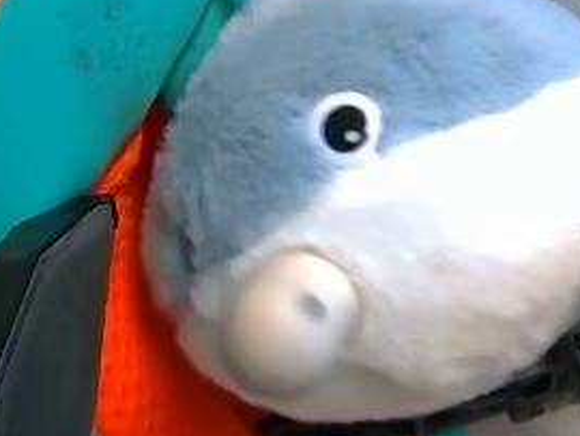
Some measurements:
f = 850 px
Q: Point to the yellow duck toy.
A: Not in the image
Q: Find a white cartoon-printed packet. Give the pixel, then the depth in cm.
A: Not found
